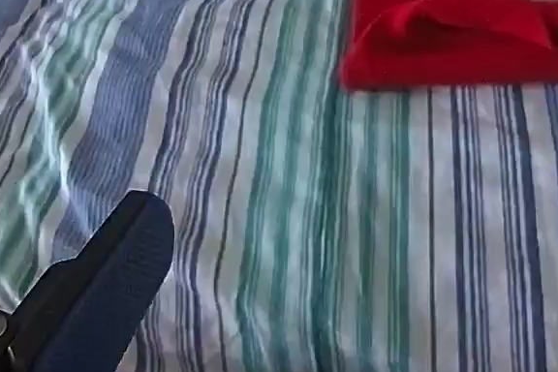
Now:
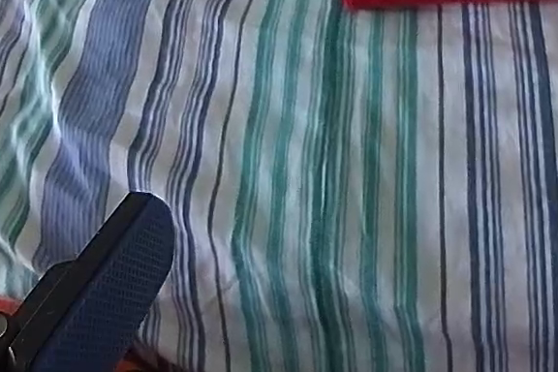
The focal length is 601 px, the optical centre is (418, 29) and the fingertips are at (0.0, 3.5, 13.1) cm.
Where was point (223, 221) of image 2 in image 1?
[228, 282]
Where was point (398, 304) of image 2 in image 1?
[391, 360]
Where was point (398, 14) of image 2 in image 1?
[392, 95]
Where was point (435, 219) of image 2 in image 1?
[426, 282]
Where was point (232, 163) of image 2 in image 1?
[236, 229]
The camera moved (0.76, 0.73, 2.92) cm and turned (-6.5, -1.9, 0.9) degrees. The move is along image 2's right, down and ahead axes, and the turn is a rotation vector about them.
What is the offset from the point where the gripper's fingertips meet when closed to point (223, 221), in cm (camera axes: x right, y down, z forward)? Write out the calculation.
In image 1: (228, 282)
Lens distortion: too large to triangulate
Depth ≈ 29.1 cm
Right of the camera ≈ -10.2 cm
Down from the camera ≈ 10.1 cm
Offset = (right, down, depth) − fingertips = (-10.2, 10.1, 29.1) − (0.0, 3.5, 13.1) = (-10.2, 6.6, 16.0) cm
Between the fingers? no
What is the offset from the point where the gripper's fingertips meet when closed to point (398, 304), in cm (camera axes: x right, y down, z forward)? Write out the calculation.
In image 1: (391, 360)
Lens distortion: too large to triangulate
Depth ≈ 26.7 cm
Right of the camera ≈ -1.0 cm
Down from the camera ≈ 13.3 cm
Offset = (right, down, depth) − fingertips = (-1.0, 13.3, 26.7) − (0.0, 3.5, 13.1) = (-1.0, 9.8, 13.6) cm
Between the fingers? no
